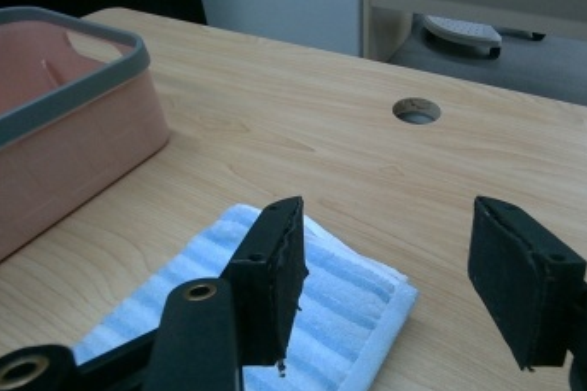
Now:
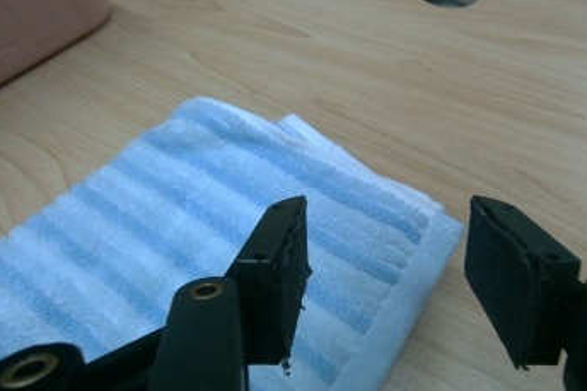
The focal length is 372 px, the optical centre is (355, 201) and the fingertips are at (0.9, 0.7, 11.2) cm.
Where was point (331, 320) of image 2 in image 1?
[333, 355]
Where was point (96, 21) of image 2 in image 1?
[160, 143]
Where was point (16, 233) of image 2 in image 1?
[127, 302]
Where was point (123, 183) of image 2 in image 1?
[192, 266]
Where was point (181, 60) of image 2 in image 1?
[222, 172]
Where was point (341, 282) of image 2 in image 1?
[339, 330]
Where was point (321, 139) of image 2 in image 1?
[324, 232]
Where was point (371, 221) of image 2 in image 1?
[357, 289]
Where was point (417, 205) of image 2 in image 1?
[387, 278]
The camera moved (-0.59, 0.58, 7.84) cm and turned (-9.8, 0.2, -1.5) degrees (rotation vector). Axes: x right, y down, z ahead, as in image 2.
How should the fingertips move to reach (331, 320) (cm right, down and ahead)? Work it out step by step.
Same point in image 1: (333, 355)
Lens distortion: small
Corrected for the turn = (333, 355) rotated by (9.8, -0.2, 1.5) degrees = (330, 284)
Shift in y = 284 − 320 = -36 px
Pixels from centre = 284 − 201 = 83 px
Depth = (focal length × move down − pixels from centre × move ahead) / shift = (372 × 0.58 − 83 × 7.84) / (-36) = (215.76 − 650.72) / (-36) = -434.96 / (-36) = 12.1 cm
Right of the camera = (x − centre x) × depth / focal length = (331 − 355) × 12.1 / 372 = -0.8 cm
Down from the camera = (y − centre y) × depth / focal length = (320 − 201) × 12.1 / 372 = 3.9 cm
Offset = (right, down, depth) − fingertips = (-0.8, 3.9, 12.1) − (0.9, 0.7, 11.2) = (-1.7, 3.2, 0.9) cm
Between the fingers? no
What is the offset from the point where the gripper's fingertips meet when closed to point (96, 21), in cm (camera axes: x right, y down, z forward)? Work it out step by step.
Same point in image 1: (160, 143)
Lens distortion: small
Corrected for the turn = (160, 143) rotated by (9.8, -0.2, 1.5) degrees = (152, 70)
Shift in x = 152 − 96 = 56 px
Pixels from centre = 152 − 355 = -203 px
Depth = (focal length × move right − pixels from centre × move ahead) / shift = (372 × (-0.59) − (-203) × 7.84) / 56 = (-219.48 − (-1591.52)) / 56 = 1372.04 / 56 = 24.5 cm
Right of the camera ≈ -17.3 cm
Down from the camera ≈ -12.0 cm
Offset = (right, down, depth) − fingertips = (-17.3, -12.0, 24.5) − (0.9, 0.7, 11.2) = (-18.2, -12.7, 13.3) cm
Between the fingers? no
